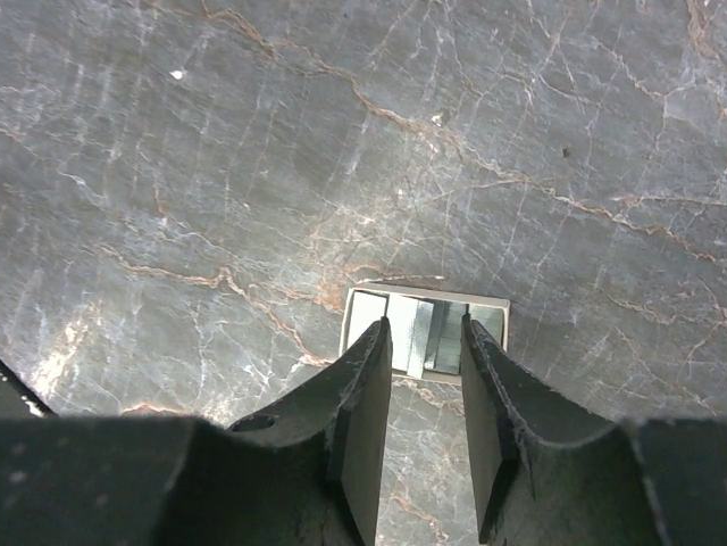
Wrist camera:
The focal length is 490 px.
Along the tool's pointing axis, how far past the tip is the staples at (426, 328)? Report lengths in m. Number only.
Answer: 0.010
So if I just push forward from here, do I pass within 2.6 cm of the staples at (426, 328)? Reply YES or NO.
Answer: YES
